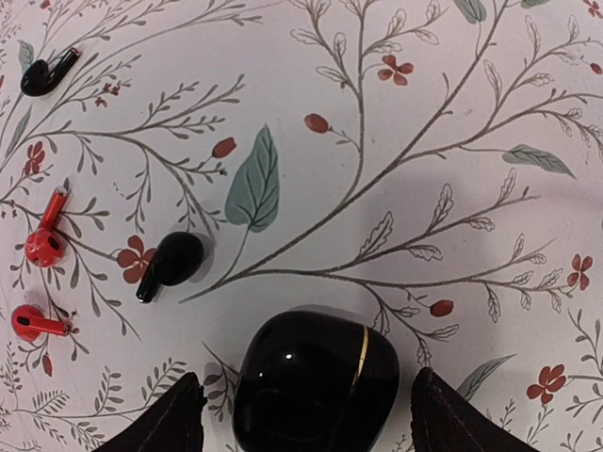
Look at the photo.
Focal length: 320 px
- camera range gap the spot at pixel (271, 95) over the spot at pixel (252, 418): 21 mm
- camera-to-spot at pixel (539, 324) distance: 91 mm
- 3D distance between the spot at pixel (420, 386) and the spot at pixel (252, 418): 51 mm
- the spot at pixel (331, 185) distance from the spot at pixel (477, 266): 55 mm
